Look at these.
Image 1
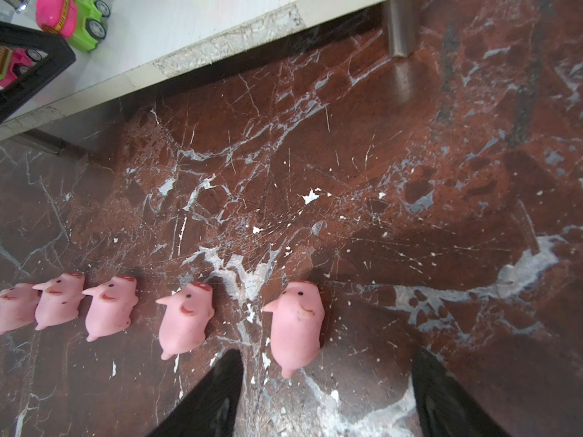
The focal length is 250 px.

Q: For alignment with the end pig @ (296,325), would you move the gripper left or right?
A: left
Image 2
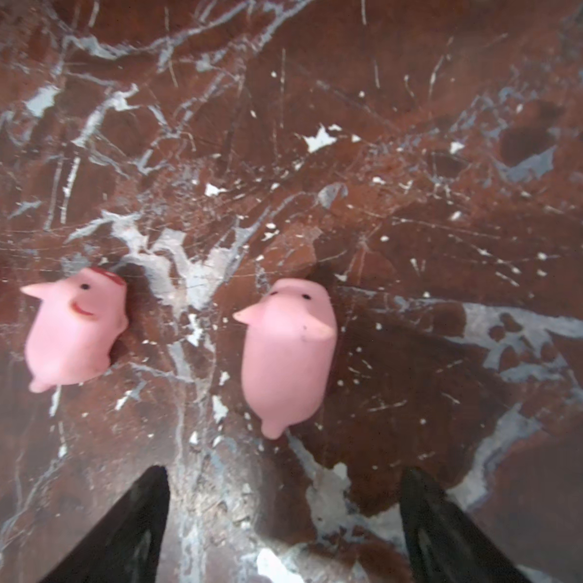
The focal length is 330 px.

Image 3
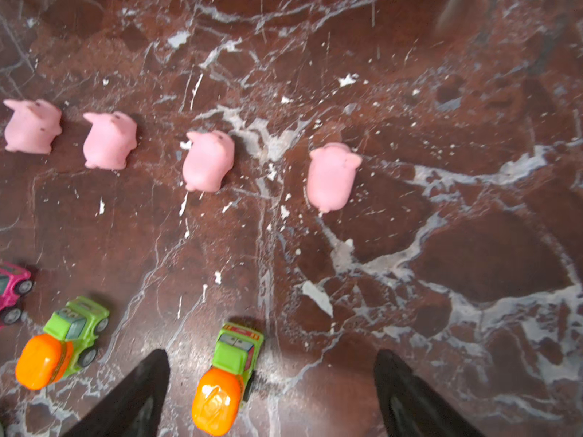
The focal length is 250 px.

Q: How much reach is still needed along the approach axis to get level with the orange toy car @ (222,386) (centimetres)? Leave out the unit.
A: 2.3
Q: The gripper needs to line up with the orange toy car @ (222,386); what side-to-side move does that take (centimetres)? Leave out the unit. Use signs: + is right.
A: -2.5
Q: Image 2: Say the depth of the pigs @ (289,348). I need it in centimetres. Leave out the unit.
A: 10.3
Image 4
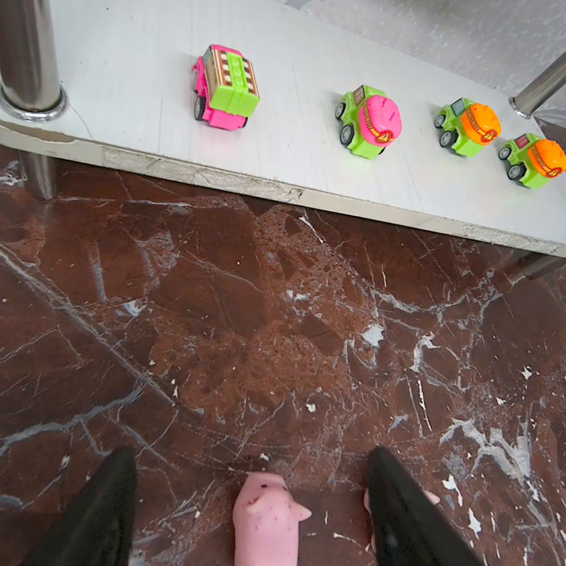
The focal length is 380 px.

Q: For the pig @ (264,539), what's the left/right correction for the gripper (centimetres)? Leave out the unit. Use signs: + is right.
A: +0.5
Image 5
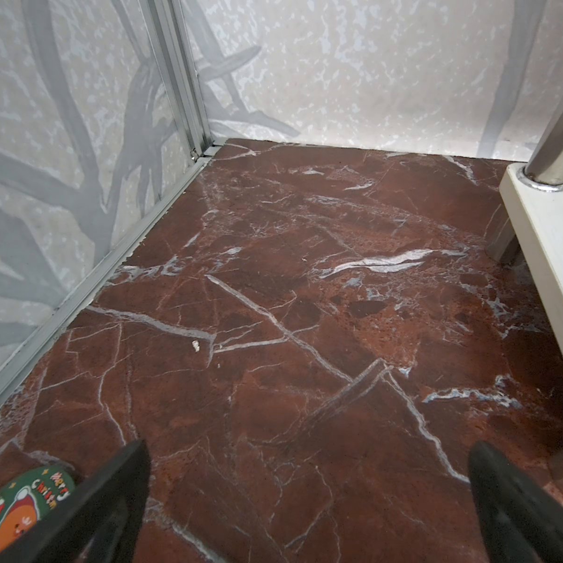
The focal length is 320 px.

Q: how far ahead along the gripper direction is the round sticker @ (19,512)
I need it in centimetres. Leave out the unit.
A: 2.7
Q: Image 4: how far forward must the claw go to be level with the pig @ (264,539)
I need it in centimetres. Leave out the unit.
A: 4.0
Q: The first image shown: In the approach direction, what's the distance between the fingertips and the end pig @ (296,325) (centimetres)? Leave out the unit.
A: 3.9
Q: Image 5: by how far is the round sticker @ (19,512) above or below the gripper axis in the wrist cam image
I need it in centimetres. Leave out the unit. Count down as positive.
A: +7.0
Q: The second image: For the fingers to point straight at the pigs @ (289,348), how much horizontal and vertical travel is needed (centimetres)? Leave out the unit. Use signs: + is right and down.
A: [+0.4, -2.7]
